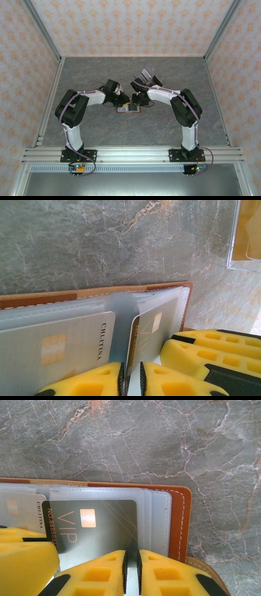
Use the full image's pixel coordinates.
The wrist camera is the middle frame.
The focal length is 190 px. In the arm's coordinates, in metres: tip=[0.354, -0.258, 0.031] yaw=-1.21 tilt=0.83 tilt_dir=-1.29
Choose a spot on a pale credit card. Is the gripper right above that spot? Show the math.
Pale credit card: at (51, 348)
Going straight down, the gripper lands at: (129, 368)
Error right in the image ≈ -0.032 m
Error up in the image ≈ 0.031 m
Image right, in the arm's axes = (cos(yaw), sin(yaw)) = (cos(-1.21), sin(-1.21)) = (0.353, -0.936)
Image up, in the arm's axes = (-sin(yaw), cos(yaw)) = (0.936, 0.353)
Move = error right · image right + error up · image up = -0.032 · (0.353, -0.936) + 0.031 · (0.936, 0.353) = (0.018, 0.041) m
Target = tip + move = (0.354, -0.258) + (0.018, 0.041) = (0.372, -0.217) m
Length of the move = √(0.018² + 0.041²) = 0.045 m
Lined up (within 0.02 m)? 0.045 ≥ 0.02, so no
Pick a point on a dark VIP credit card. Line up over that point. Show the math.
Dark VIP credit card: at (147, 331)
Going straight down, the gripper lands at: (129, 368)
Error right in the image ≈ 0.014 m
Error up in the image ≈ 0.015 m
Image right, in the arm's axes = (cos(yaw), sin(yaw)) = (cos(-1.21), sin(-1.21)) = (0.353, -0.936)
Image up, in the arm's axes = (-sin(yaw), cos(yaw)) = (0.936, 0.353)
Move = error right · image right + error up · image up = 0.014 · (0.353, -0.936) + 0.015 · (0.936, 0.353) = (0.019, -0.008) m
Target = tip + move = (0.354, -0.258) + (0.019, -0.008) = (0.373, -0.266) m
Length of the move = √(0.019² + (-0.008)²) = 0.021 m
Lined up before the move (within 0.02 m)? 0.021 ≥ 0.02, so no
